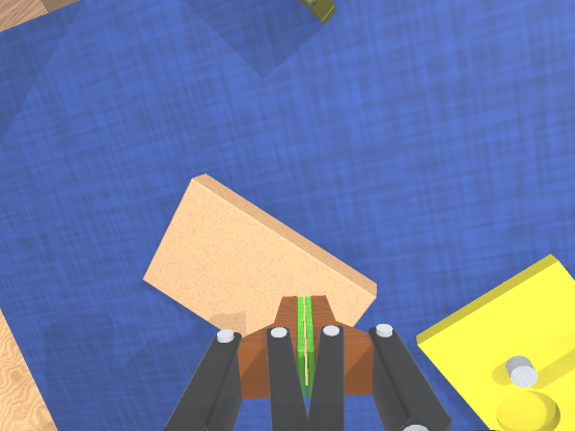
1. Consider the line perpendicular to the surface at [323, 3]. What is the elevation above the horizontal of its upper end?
0 deg
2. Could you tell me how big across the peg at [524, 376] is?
13 mm
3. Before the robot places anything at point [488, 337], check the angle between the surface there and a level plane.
0 deg
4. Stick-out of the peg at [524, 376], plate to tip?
9 mm
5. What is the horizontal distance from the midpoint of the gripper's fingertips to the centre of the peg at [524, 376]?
119 mm
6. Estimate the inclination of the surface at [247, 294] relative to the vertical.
90 deg
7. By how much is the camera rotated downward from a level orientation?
70 deg
